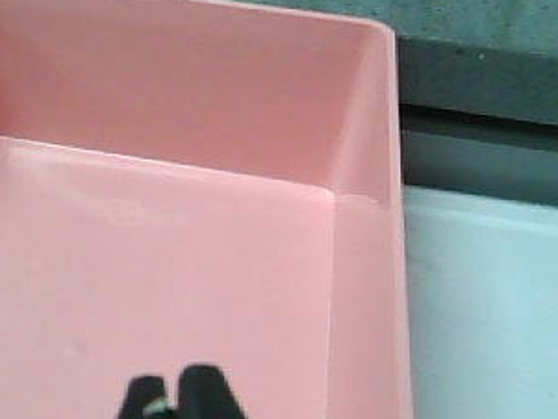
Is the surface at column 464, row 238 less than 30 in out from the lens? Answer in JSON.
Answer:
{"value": true}
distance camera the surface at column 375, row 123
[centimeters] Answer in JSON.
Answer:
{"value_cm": 43.4}
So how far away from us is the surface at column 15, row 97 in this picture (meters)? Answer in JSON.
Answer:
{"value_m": 0.486}
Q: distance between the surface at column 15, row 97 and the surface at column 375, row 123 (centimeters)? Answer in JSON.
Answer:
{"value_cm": 19.6}
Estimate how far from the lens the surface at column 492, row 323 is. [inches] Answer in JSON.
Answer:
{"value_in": 17.9}
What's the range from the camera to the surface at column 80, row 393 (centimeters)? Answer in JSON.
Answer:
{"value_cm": 37.1}
